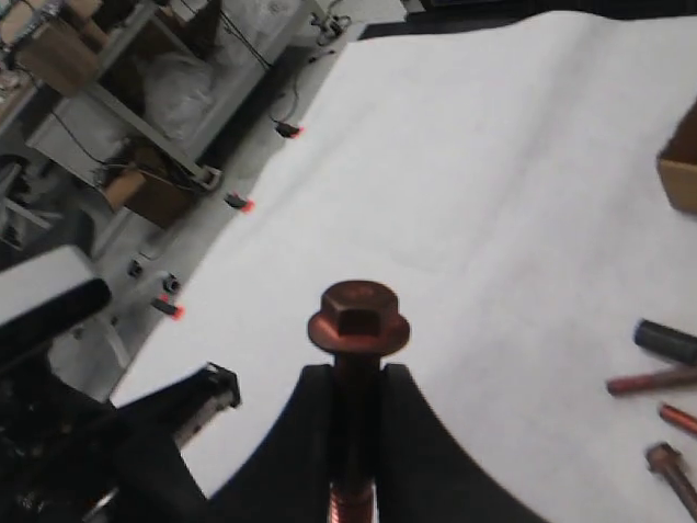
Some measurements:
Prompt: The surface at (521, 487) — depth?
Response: The surface at (521, 487) has a depth from the camera of 352 millimetres.

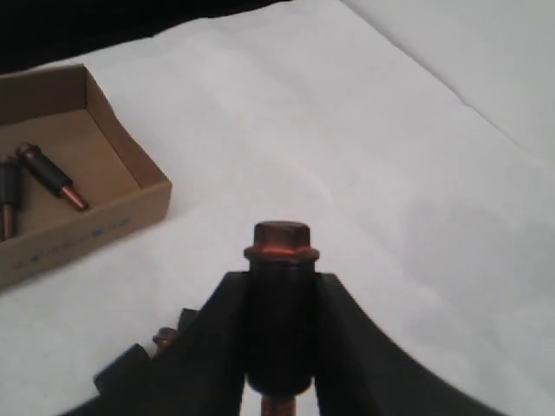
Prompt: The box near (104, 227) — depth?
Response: The box near (104, 227) has a depth from the camera of 313 millimetres.

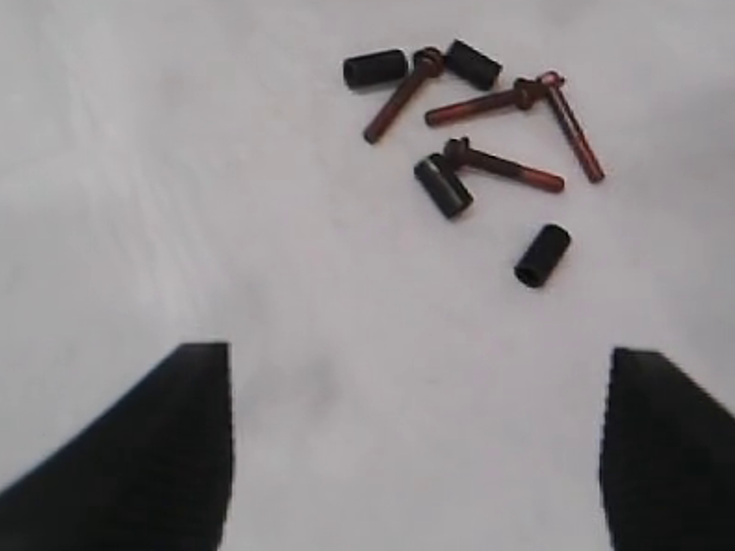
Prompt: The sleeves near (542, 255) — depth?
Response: The sleeves near (542, 255) has a depth from the camera of 474 millimetres.

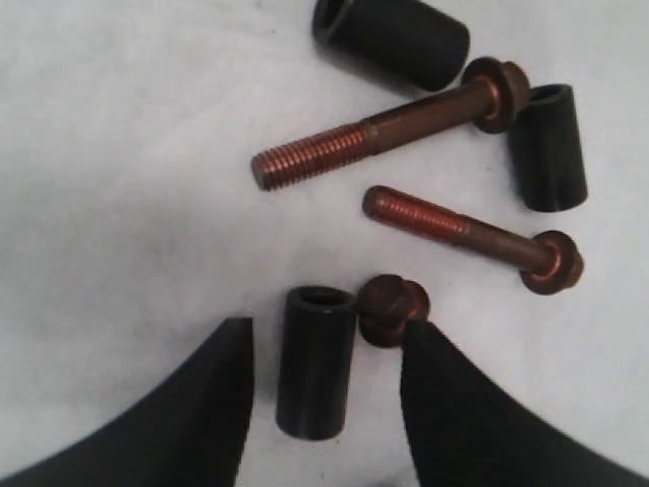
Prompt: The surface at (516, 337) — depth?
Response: The surface at (516, 337) has a depth from the camera of 160 millimetres.

